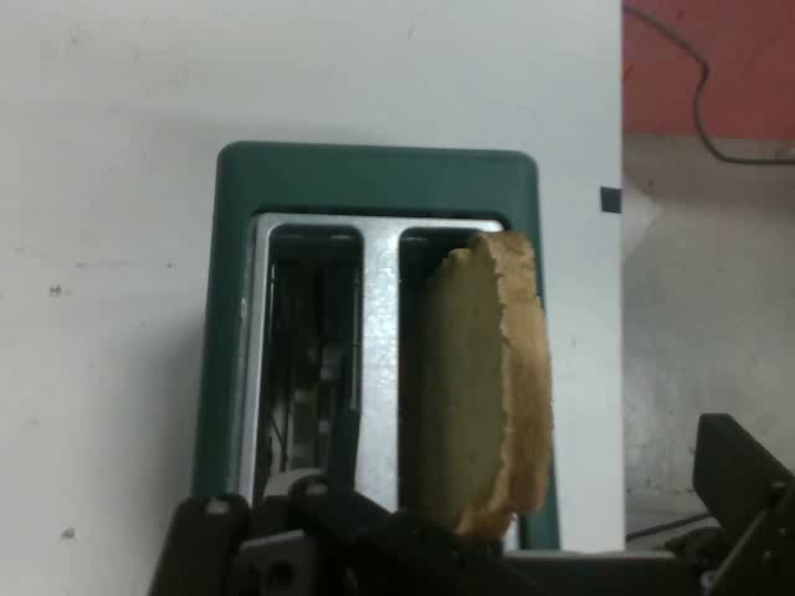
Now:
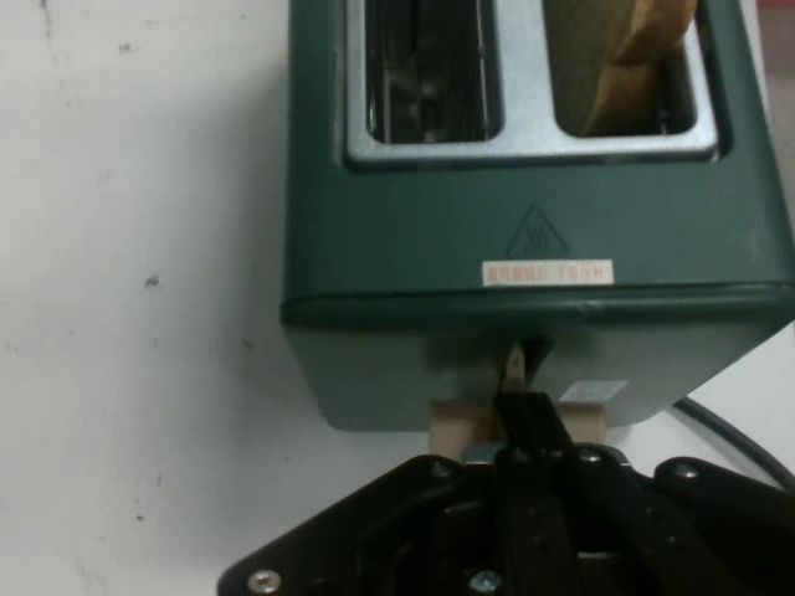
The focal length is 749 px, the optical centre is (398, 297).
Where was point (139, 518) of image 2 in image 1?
out of view
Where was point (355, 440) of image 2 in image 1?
out of view
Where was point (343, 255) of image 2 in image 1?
out of view
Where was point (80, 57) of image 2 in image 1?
[12, 298]
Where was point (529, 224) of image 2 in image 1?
out of view
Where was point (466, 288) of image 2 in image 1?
out of view
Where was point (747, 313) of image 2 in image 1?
out of view
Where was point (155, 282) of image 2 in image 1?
[70, 535]
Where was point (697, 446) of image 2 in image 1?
out of view
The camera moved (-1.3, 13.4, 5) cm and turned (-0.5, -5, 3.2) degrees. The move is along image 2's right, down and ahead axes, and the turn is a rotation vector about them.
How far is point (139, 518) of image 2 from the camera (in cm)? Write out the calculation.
Same point in image 1: out of view, so can't triangulate
Depth ≈ 31.8 cm
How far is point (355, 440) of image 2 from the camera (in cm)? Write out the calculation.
Same point in image 1: out of view, so can't triangulate
Depth ≈ 32.8 cm
